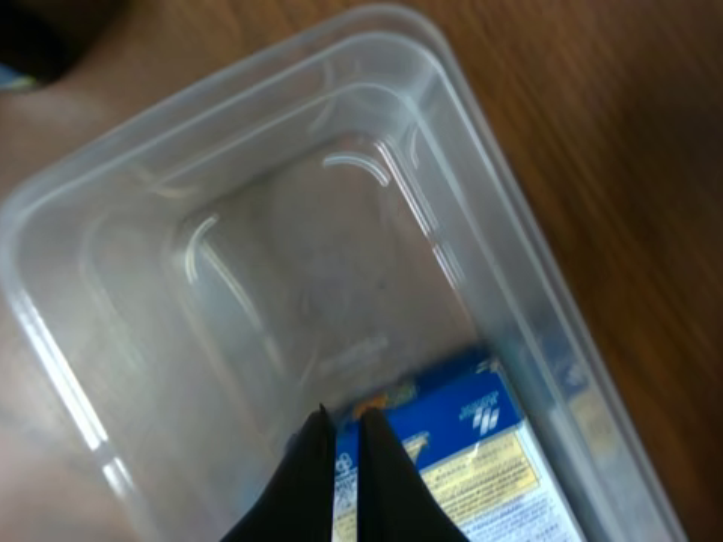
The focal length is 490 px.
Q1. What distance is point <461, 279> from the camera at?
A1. about 229 millimeters

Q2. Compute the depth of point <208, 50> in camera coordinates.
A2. about 214 millimeters

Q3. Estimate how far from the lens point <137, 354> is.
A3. about 225 millimeters

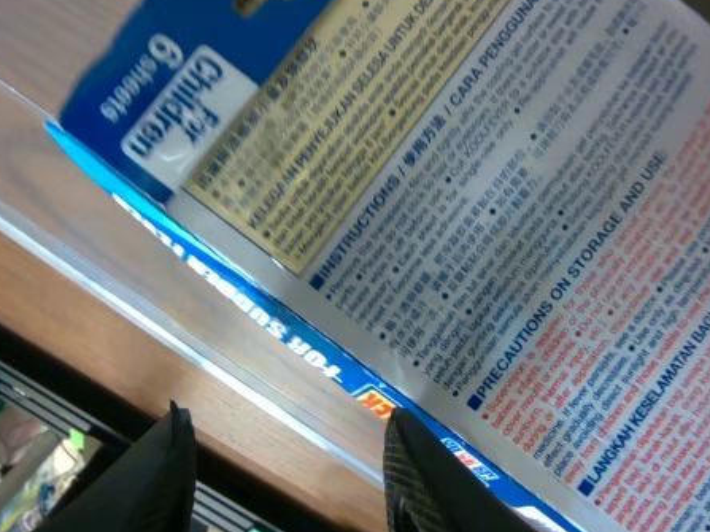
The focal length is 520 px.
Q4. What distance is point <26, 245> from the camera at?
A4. about 272 millimeters

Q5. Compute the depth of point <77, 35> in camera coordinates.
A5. about 183 millimeters

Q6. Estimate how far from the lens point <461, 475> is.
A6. about 71 millimeters

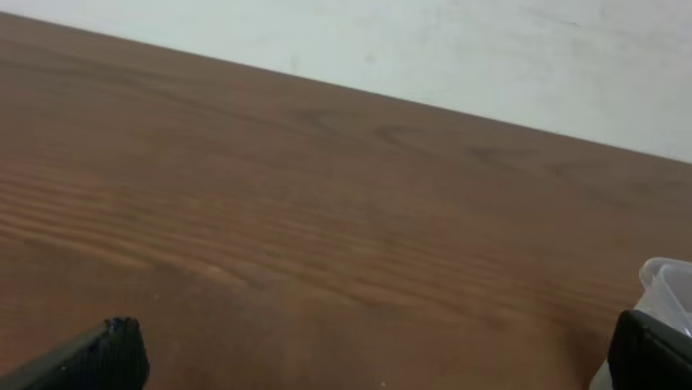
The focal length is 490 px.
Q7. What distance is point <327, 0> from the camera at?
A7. about 570 millimeters

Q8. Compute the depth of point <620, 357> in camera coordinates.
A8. about 92 millimeters

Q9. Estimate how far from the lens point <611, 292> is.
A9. about 402 millimeters

